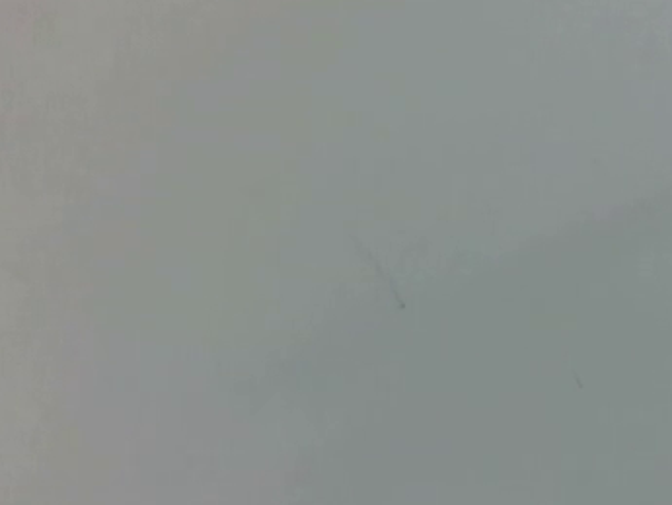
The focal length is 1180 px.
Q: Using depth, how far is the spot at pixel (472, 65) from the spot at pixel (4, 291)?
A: The distance is about 20.5 centimeters.
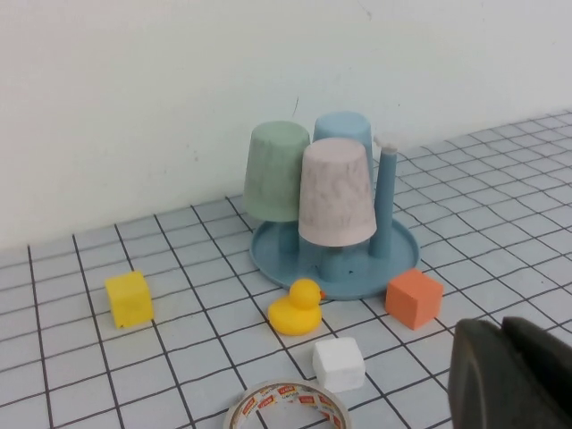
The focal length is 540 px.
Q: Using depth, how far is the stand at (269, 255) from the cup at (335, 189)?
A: The distance is about 15.7 centimeters.
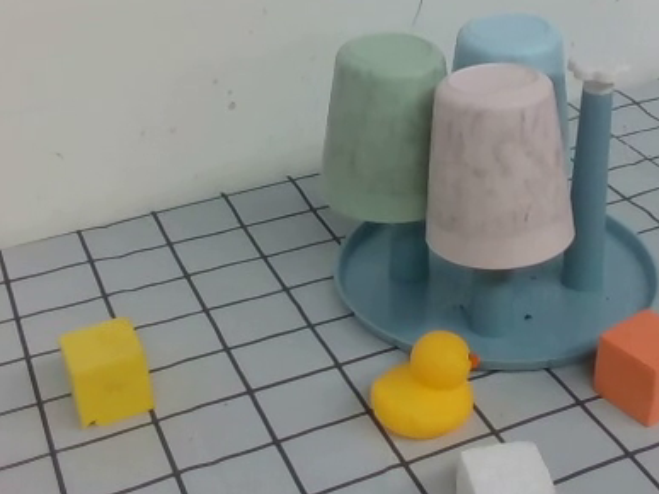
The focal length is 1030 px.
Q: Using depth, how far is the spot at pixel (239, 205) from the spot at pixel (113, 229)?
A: The distance is about 8.4 centimeters.
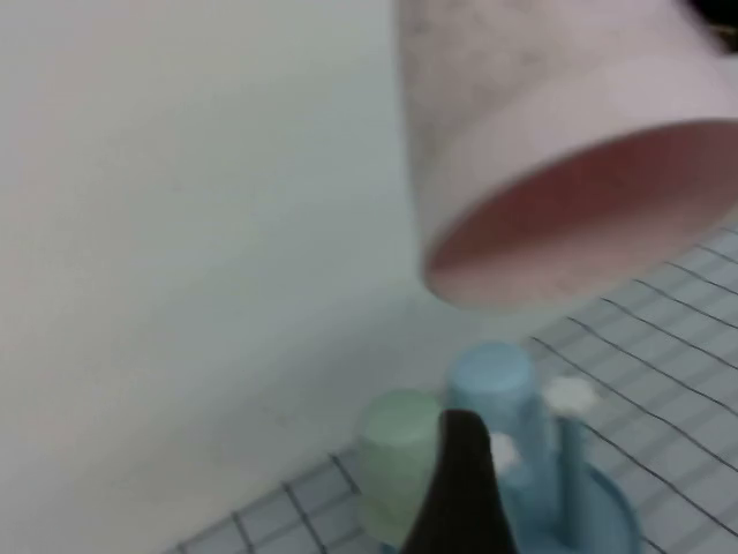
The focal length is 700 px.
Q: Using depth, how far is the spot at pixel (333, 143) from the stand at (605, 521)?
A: The distance is about 34.1 centimeters.
